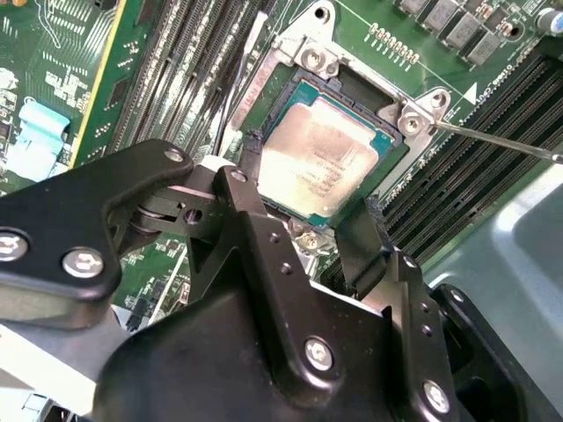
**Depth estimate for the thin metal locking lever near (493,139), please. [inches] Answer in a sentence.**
I'd estimate 4.3 in.

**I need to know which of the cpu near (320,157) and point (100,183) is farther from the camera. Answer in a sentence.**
The cpu near (320,157) is further.

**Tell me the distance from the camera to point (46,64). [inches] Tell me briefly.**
Around 5.2 in.

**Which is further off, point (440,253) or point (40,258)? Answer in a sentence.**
Point (440,253) lies farther out.

